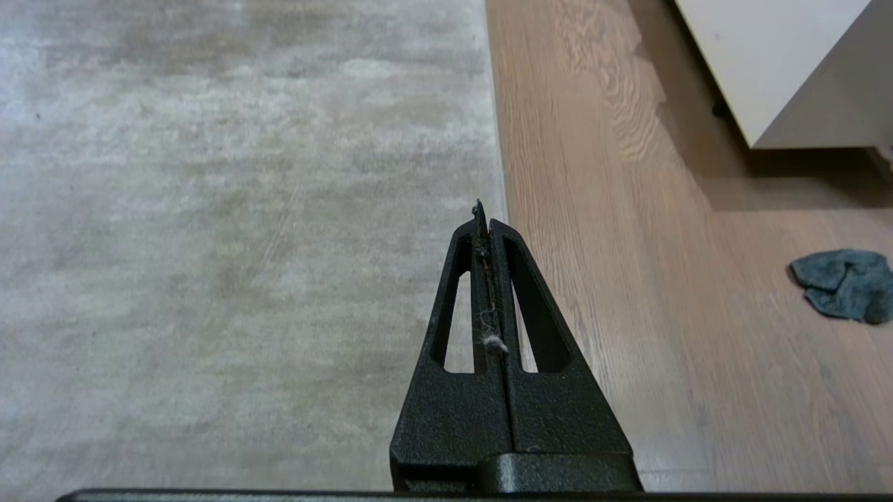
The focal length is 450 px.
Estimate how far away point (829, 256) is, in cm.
81.7
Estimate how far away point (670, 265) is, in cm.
84.9
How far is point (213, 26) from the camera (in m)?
1.206
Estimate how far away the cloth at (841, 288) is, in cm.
79.4
